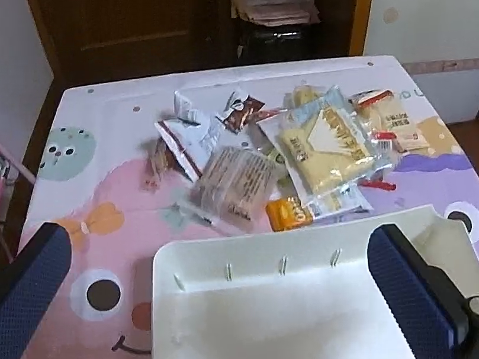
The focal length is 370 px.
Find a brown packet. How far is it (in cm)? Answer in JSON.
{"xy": [234, 181], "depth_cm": 43.1}
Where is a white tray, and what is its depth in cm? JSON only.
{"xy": [276, 352], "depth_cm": 31.5}
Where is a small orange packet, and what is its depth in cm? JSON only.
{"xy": [286, 213], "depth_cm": 42.3}
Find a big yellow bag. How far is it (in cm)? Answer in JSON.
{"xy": [326, 147], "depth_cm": 45.1}
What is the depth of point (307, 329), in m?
0.329
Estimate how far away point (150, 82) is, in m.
0.661
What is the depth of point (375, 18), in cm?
102.6
